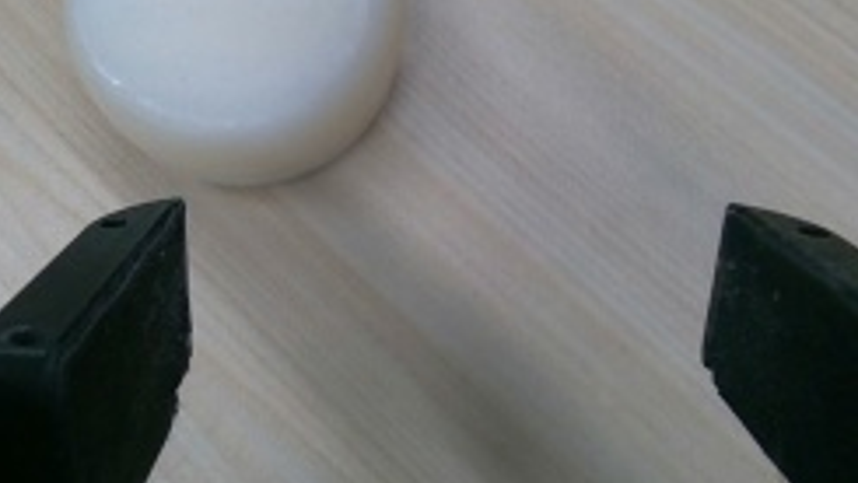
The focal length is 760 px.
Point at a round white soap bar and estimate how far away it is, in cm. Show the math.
Location: (236, 12)
Endpoints: (68, 15), (404, 15)
Span in the image = 404 - 68 = 336 px
Real span ≈ 6.2 cm
Distance from the camera = focal length × real span / span in the image = 760 × 6.2 / 336 = 14.0 cm
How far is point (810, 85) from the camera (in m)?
0.17
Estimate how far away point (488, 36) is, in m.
0.17
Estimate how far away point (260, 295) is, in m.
0.16
